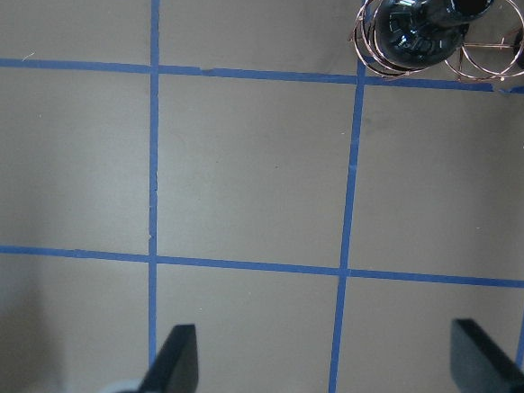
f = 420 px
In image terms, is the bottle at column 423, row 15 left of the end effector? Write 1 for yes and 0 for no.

0

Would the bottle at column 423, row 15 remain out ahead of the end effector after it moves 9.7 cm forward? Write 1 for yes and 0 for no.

1

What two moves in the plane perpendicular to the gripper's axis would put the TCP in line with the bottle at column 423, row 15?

right: 7.8 cm, up: 15.7 cm

